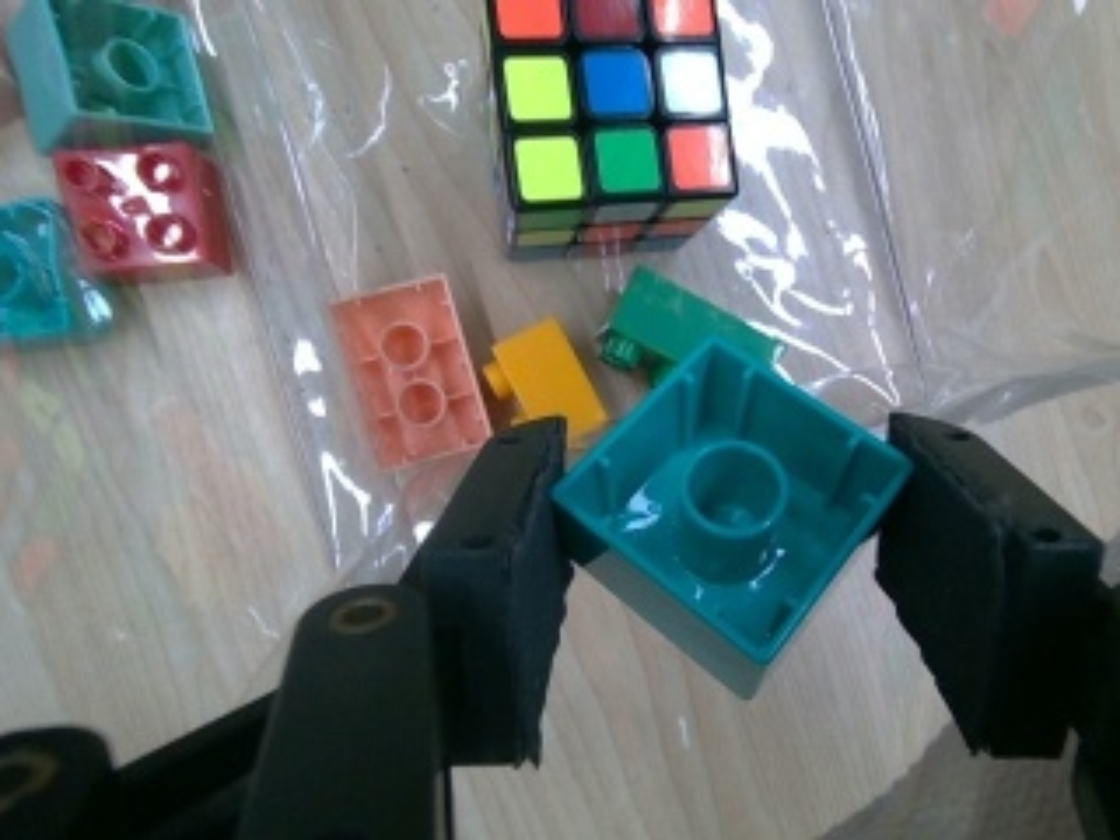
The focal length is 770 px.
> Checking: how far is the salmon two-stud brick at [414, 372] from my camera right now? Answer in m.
approx. 0.203 meters
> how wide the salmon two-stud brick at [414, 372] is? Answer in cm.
approx. 3.1 centimeters
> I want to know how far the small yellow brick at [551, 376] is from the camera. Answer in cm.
approx. 20.1 centimeters
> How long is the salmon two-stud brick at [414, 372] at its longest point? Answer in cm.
approx. 4.6 centimeters
